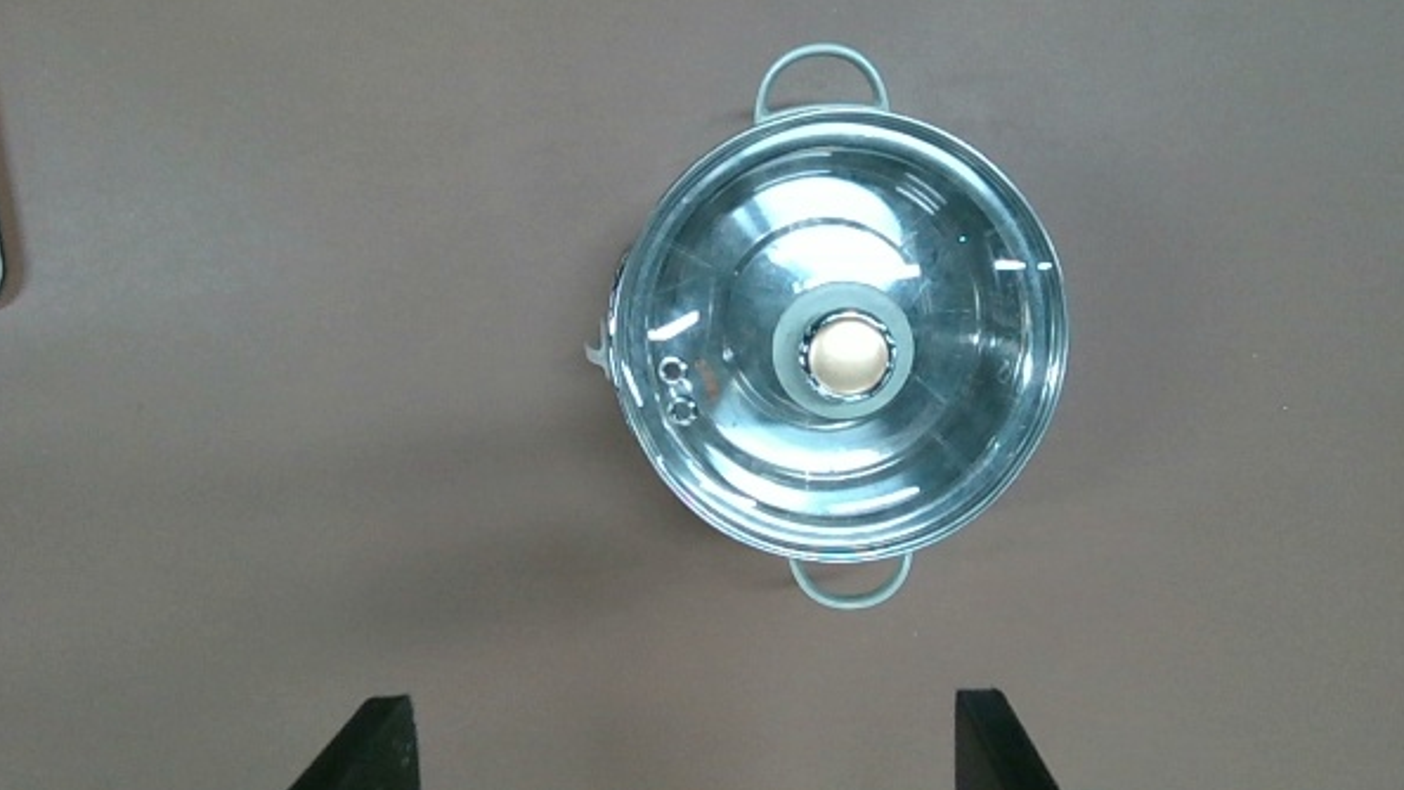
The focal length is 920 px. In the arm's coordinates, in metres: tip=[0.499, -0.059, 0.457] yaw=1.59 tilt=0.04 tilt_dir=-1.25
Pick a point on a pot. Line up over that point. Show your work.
Pot: at (833, 346)
Spot straight below the gripper: (747, 387)
Offset right in the picture ≈ 0.045 m
Offset up in the picture ≈ 0.038 m
Picture right, in the arm's axes = (cos(yaw), sin(yaw)) = (cos(1.59), sin(1.59)) = (-0.019, 1.000)
Picture up, in the arm's axes = (-sin(yaw), cos(yaw)) = (-1.000, -0.019)
Move = offset right * picture right + offset up * picture up = 0.045 * (-0.019, 1.000) + 0.038 * (-1.000, -0.019) = (-0.039, 0.044) m
New position = tip + move = (0.499, -0.059) + (-0.039, 0.044) = (0.460, -0.015) m
Distance to move = sqrt((-0.039)^2 + 0.044^2) = 0.059 m
Already lined up (within 0.02 m)? 0.059 >= 0.02, so no
